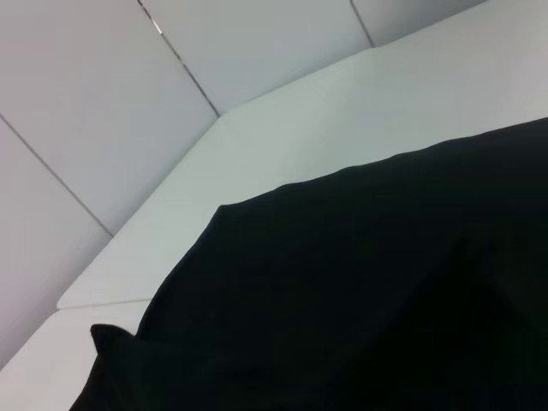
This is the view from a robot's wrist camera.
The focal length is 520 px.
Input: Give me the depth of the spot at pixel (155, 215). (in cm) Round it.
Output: The depth at the spot at pixel (155, 215) is 90 cm.
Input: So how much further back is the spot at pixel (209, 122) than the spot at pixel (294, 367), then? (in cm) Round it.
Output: The range offset of the spot at pixel (209, 122) beyond the spot at pixel (294, 367) is 75 cm.
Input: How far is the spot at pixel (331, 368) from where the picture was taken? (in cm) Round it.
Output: The spot at pixel (331, 368) is at a depth of 38 cm.
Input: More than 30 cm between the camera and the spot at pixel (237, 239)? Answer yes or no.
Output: yes
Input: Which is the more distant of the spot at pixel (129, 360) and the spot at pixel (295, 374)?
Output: Checking the spot at pixel (129, 360) against the spot at pixel (295, 374), the farther from the camera turns out to be the spot at pixel (129, 360).
